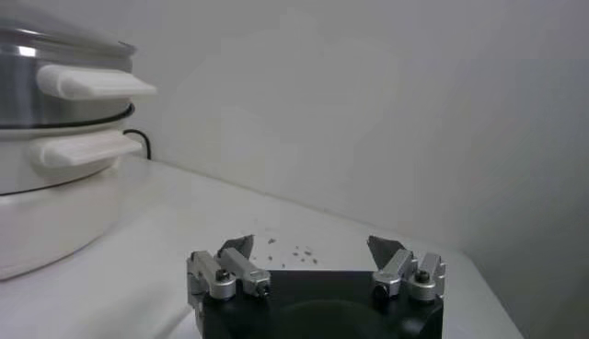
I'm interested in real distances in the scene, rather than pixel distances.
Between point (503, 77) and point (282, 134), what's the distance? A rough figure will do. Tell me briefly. roughly 366 millimeters
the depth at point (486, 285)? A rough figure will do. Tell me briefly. 467 millimeters or so.
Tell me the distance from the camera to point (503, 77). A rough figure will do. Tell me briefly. Estimated at 460 millimeters.
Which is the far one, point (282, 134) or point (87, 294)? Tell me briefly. Point (282, 134), it's more distant.
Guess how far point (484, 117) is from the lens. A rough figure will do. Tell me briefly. It's roughly 481 millimeters from the lens.
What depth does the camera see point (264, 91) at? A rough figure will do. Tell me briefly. Maybe 543 millimeters.
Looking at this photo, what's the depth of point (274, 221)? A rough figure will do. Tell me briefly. I'd estimate 502 millimeters.
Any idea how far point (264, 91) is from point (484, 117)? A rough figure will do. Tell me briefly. Around 370 millimeters, point to point.
